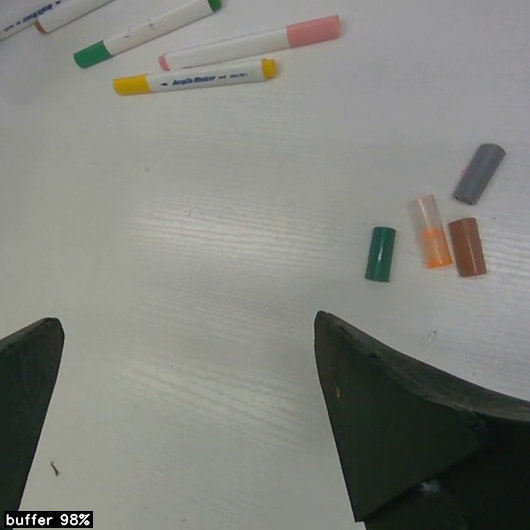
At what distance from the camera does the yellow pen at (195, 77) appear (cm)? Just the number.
29.3
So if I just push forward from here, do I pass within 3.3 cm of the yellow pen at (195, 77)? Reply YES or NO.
YES
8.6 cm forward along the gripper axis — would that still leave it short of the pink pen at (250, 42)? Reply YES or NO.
YES
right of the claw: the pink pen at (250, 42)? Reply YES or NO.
YES
